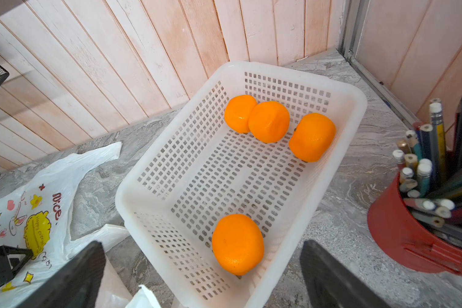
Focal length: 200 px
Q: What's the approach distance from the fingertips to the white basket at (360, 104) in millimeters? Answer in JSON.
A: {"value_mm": 207}
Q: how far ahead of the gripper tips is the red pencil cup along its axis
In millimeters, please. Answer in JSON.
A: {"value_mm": 76}
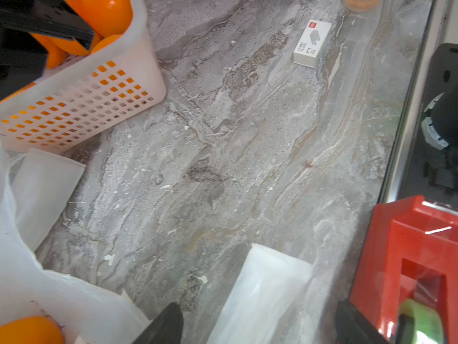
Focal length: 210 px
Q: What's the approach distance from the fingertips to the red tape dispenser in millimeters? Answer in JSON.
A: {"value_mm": 60}
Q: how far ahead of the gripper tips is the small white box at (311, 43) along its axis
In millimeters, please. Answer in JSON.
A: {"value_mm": 262}
